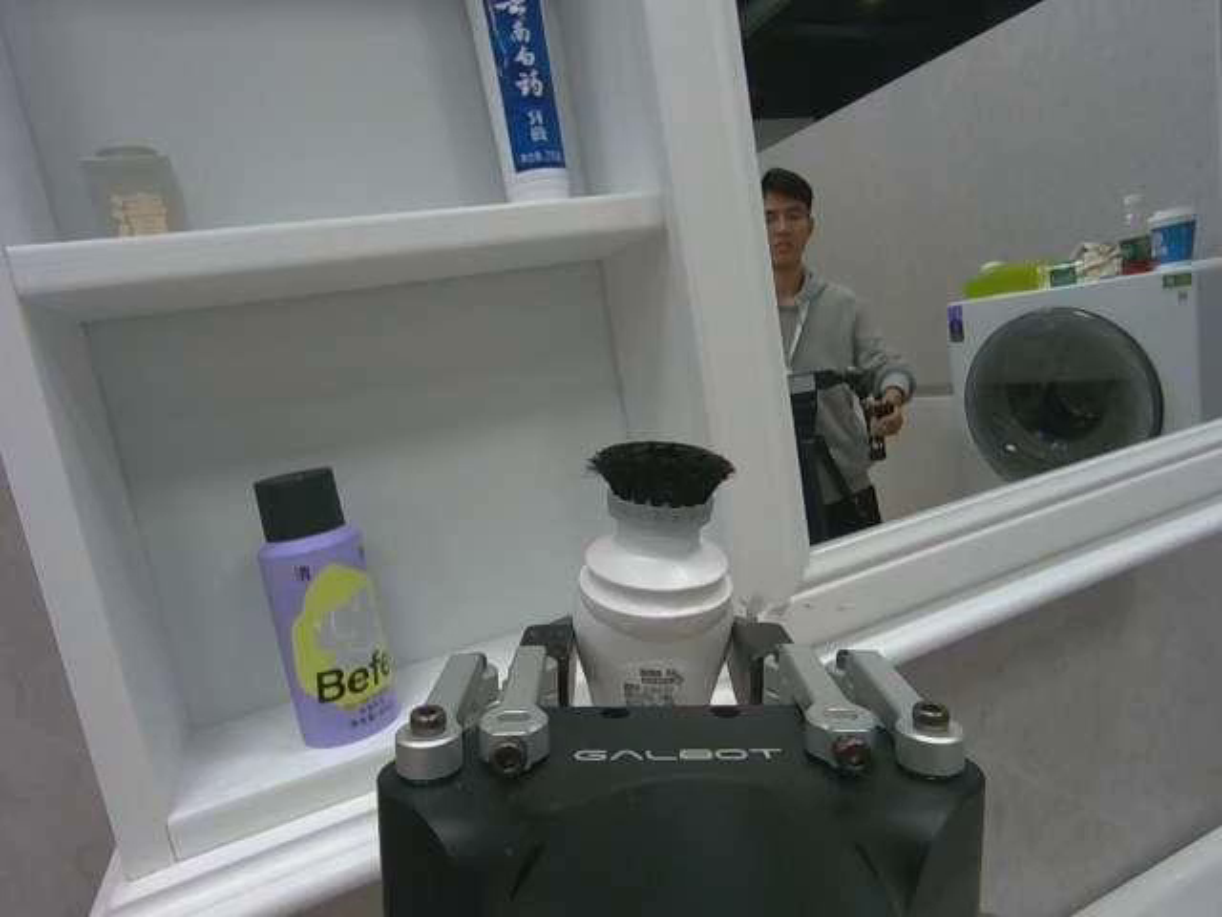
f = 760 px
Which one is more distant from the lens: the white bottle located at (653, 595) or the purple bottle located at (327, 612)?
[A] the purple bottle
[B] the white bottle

[A] the purple bottle

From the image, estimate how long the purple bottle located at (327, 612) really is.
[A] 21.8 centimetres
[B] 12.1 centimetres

[B] 12.1 centimetres

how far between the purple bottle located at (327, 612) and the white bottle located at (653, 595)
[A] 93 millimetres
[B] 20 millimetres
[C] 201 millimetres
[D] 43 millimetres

[C] 201 millimetres

